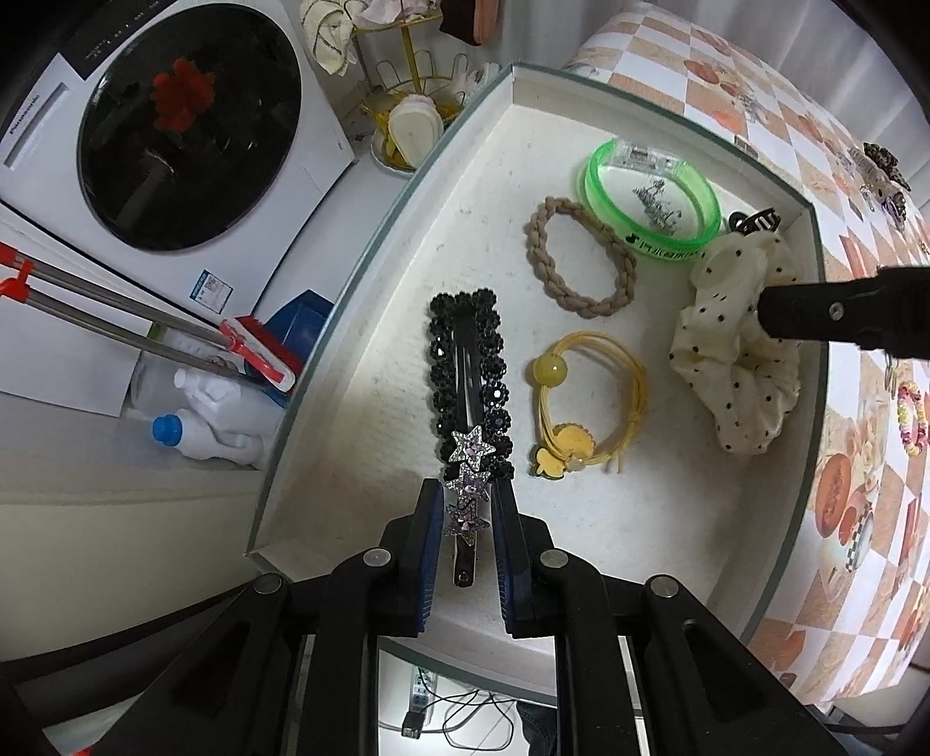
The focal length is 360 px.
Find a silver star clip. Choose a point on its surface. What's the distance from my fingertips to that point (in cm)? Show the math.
Where the fingertips would meet: pixel (468, 490), depth ≈ 13.1 cm
Silver star clip: pixel (469, 447), depth ≈ 13.4 cm
Forward = object depth - fingertip depth = 13.4 - 13.1 = 0.3 cm
Right of the fingertips ≈ 0.1 cm
Down from the fingertips ≈ -1.6 cm
Straight-line distance = √(forward² + right² + down²) = √(0.3² + 0.1² + (-1.6)²) = 1.6 cm
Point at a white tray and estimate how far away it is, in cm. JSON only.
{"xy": [712, 518], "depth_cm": 13.0}
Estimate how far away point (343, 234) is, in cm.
80.8
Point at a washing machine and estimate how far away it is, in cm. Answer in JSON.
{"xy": [198, 192], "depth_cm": 43.3}
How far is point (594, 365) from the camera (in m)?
0.142
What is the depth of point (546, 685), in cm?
10.5
